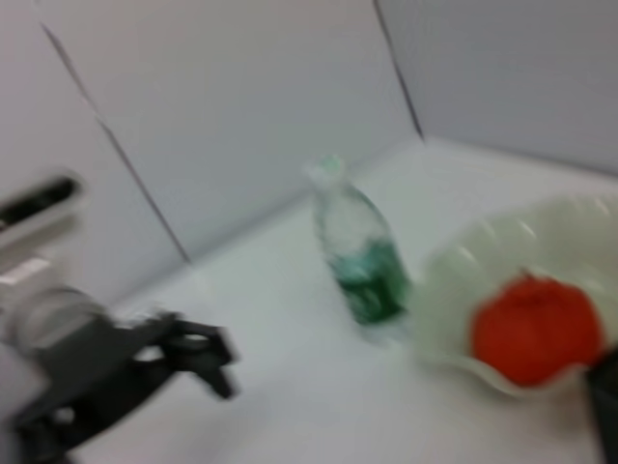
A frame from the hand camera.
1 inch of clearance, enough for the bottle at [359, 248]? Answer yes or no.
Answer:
No.
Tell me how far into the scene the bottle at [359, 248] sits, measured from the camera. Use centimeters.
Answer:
Roughly 47 centimeters from the viewpoint.
